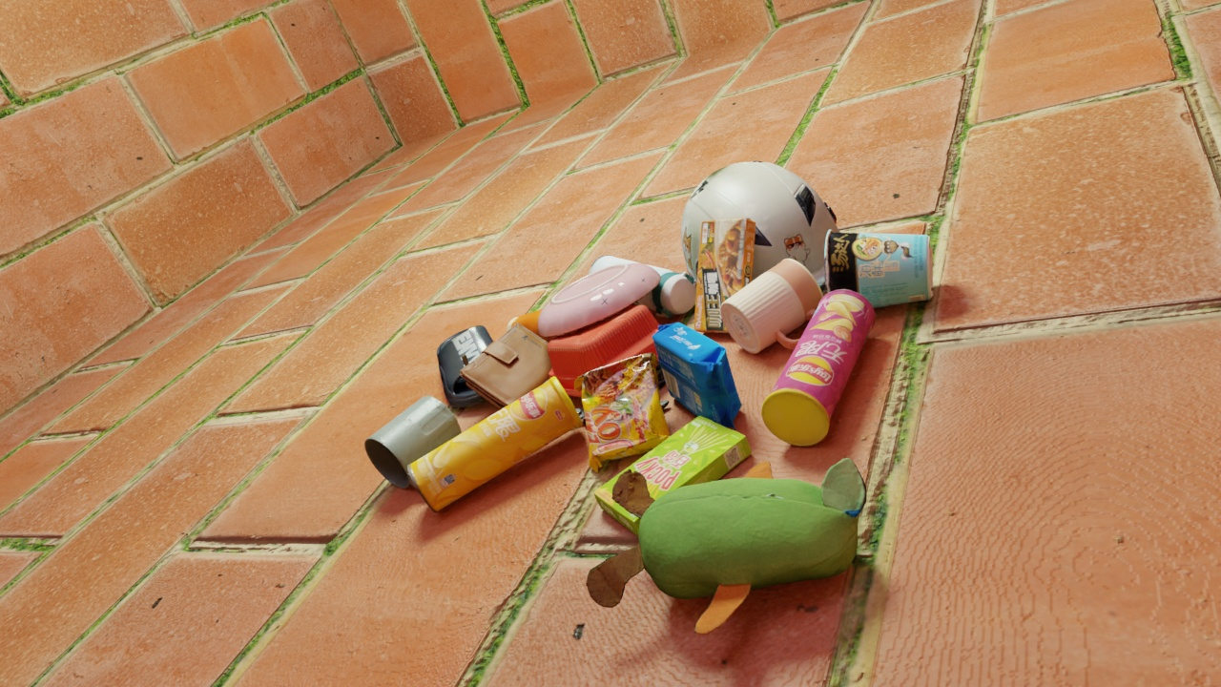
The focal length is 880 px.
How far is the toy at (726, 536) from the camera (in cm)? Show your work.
Edges: (588, 571), (855, 555)
Physical size across the view ≈ 23.7 cm
Size in the image = sqrt((855 - 588)^2 + (571 - 555)^2) = 267 px
Distance = focal length * physical size / size in the image = 880 * 23.7 / 267 = 78.1 cm
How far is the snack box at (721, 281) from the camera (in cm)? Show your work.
Edges: (728, 219), (719, 332)
Physical size across the view ≈ 15.4 cm
Size in the image = sqrt((728 - 719)^2 + (332 - 219)^2) = 113 px
Distance = focal length * physical size / size in the image = 880 * 15.4 / 113 = 119.9 cm
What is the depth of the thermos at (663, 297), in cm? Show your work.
Edges: (589, 272), (695, 299)
Physical size across the view ≈ 17.0 cm
Size in the image = sqrt((695 - 589)^2 + (299 - 272)^2) = 109 px
Distance = focal length * physical size / size in the image = 880 * 17.0 / 109 = 137.2 cm
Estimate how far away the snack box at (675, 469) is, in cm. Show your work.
Edges: (612, 517), (733, 429)
Physical size across the view ≈ 16.1 cm
Size in the image = sqrt((733 - 612)^2 + (517 - 429)^2) = 150 px
Distance = focal length * physical size / size in the image = 880 * 16.1 / 150 = 94.5 cm
